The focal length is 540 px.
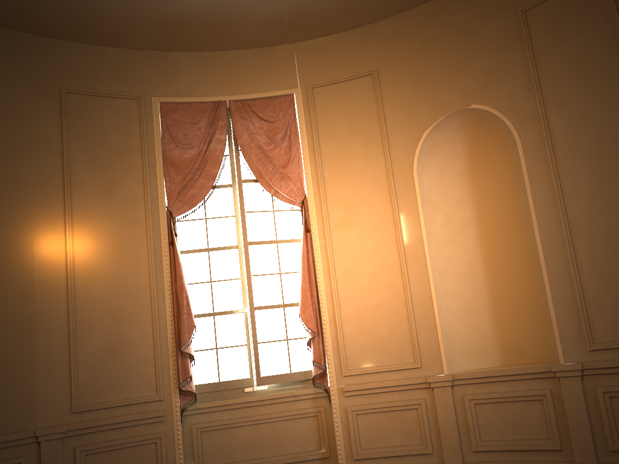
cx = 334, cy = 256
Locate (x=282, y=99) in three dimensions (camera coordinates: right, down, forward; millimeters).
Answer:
(-510, -1553, 5288)

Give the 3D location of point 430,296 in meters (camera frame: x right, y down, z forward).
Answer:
(0.83, 0.35, 4.67)

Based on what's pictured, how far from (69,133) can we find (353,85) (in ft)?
8.57

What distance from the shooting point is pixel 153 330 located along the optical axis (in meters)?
4.65

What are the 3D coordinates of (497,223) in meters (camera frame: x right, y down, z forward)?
(1.49, -0.30, 4.91)

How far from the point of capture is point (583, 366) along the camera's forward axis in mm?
3953

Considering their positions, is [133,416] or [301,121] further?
[301,121]

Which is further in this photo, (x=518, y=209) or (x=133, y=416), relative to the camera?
(x=518, y=209)

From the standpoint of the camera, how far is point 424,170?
4.97 m

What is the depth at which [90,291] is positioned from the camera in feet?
14.8

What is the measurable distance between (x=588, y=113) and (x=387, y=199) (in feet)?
5.80

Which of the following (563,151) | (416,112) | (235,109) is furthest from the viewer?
(235,109)

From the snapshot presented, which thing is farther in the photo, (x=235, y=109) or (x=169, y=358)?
(x=235, y=109)

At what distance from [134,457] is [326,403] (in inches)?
66.8

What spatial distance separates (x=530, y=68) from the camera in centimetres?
435

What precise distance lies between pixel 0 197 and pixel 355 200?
296 cm

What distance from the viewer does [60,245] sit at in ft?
14.7

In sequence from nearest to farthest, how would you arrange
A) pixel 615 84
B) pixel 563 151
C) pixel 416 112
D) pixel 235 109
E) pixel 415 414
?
pixel 615 84
pixel 563 151
pixel 415 414
pixel 416 112
pixel 235 109

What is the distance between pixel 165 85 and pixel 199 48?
0.51 meters

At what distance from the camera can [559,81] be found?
421 centimetres

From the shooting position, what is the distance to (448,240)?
4.96 metres

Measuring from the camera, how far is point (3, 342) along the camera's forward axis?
4105mm

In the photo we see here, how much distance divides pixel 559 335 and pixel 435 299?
103 centimetres
